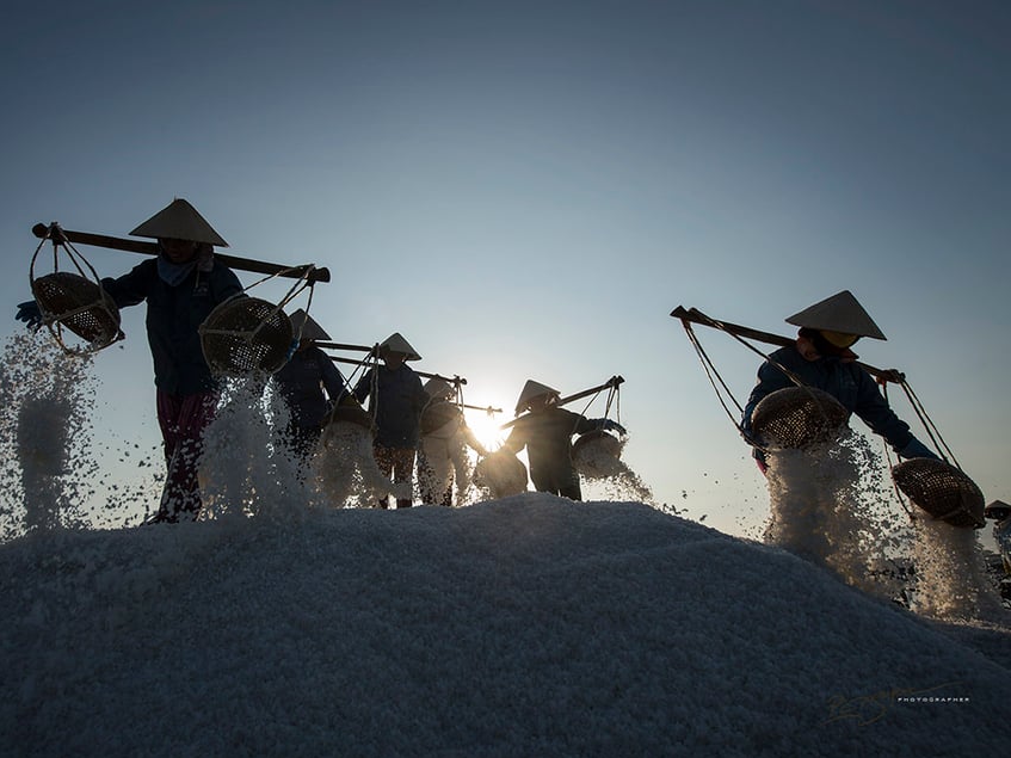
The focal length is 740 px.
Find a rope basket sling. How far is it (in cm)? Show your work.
Location: (74, 300)
Edges: (41, 241), (103, 347)
Size in pixels = sqrt((103 - 41)^2 + (347 - 241)^2) = 123 px
Real size ≈ 51.7 cm
Depth = focal length * real size / size in pixels = 740 * 51.7 / 123 = 311.0 cm
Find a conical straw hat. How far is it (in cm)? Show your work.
Location: (838, 316)
Edges: (786, 318), (879, 326)
Size in pixels = sqrt((879 - 786)^2 + (326 - 318)^2) = 93 px
Real size ≈ 47.1 cm
Depth = focal length * real size / size in pixels = 740 * 47.1 / 93 = 374.8 cm
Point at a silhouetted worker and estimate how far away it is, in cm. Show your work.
Location: (174, 339)
Edges: (172, 203), (182, 518)
Size in pixels = sqrt((182 - 172)^2 + (518 - 203)^2) = 315 px
Real size ≈ 140.2 cm
Depth = focal length * real size / size in pixels = 740 * 140.2 / 315 = 329.4 cm
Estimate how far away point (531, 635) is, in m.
1.847
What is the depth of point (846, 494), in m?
3.108
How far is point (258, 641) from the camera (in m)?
1.821
